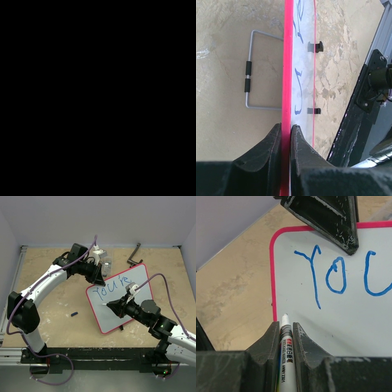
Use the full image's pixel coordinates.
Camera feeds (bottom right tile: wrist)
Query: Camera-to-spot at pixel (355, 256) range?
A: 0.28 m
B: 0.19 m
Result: B
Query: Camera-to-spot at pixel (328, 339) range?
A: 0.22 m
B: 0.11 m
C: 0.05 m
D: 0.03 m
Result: A
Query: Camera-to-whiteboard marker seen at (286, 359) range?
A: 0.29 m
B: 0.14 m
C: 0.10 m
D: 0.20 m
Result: C
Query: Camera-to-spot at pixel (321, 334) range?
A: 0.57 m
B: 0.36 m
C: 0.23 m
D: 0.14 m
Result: C
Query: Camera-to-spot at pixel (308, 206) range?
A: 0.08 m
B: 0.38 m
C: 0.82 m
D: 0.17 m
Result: D
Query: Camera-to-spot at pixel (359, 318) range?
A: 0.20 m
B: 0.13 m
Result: A
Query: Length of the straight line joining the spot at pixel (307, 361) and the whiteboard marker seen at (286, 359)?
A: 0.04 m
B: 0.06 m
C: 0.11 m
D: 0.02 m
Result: A
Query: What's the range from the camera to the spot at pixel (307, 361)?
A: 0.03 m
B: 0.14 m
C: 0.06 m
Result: C
